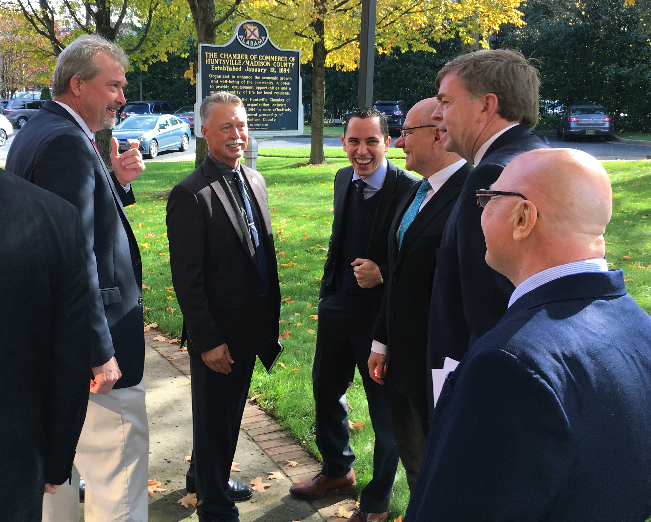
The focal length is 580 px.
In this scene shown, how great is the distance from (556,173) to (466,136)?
3.30 feet

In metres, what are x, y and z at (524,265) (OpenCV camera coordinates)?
(0.46, 0.01, 1.33)

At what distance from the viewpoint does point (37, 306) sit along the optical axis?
63.1 inches

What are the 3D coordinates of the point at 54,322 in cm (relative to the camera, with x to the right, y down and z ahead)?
(-80, 18, 171)

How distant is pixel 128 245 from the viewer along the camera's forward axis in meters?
2.77

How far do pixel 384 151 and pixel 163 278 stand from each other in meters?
4.61

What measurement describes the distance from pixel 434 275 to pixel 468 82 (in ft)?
2.52

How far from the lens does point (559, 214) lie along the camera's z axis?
129 cm

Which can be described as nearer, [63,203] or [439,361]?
[63,203]

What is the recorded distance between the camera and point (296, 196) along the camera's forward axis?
11977 mm

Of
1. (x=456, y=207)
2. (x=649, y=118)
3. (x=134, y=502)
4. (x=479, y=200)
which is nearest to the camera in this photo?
(x=479, y=200)

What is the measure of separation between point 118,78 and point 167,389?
2.70 metres

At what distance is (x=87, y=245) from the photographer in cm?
242

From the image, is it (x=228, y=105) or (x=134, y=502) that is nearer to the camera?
(x=134, y=502)

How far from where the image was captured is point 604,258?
4.13 feet

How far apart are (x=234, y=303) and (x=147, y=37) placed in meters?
14.9

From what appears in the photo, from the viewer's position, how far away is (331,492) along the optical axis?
3.45 meters

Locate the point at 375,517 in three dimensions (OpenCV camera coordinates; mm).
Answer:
(273, 1396, 3139)

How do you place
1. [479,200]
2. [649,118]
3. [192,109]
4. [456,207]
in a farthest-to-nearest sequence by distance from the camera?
[192,109], [649,118], [456,207], [479,200]

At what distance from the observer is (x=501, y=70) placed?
219cm

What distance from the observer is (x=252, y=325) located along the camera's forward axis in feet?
10.5

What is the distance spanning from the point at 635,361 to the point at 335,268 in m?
2.34

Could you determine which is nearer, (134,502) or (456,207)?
(456,207)
